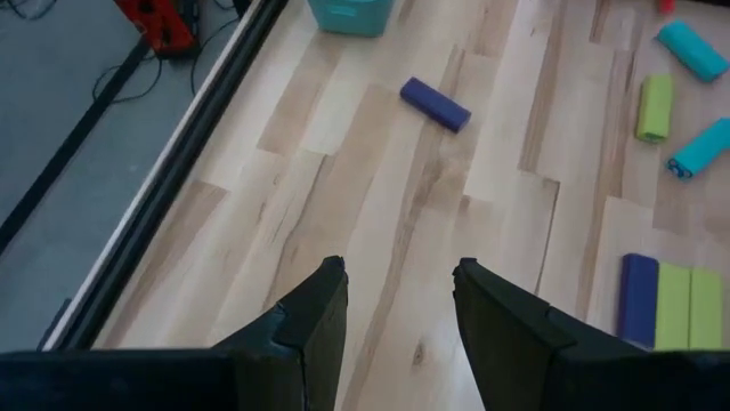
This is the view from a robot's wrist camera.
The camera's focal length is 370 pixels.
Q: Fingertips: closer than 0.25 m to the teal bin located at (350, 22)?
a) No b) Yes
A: a
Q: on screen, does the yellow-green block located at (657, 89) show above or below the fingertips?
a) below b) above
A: b
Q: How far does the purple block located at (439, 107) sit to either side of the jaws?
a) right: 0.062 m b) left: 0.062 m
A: a
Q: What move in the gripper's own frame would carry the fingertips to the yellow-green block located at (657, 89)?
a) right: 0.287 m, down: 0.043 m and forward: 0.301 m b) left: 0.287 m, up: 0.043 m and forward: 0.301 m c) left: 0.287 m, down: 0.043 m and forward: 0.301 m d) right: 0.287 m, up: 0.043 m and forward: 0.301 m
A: d
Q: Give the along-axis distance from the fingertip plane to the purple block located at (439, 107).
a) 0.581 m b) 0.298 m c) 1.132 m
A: b
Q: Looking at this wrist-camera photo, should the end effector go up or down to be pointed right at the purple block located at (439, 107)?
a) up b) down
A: a
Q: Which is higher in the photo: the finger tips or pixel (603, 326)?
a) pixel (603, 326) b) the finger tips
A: b
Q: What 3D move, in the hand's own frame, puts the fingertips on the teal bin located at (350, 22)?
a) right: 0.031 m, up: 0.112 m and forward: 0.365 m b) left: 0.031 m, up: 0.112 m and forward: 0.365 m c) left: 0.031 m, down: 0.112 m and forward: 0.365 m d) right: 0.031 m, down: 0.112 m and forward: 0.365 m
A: b
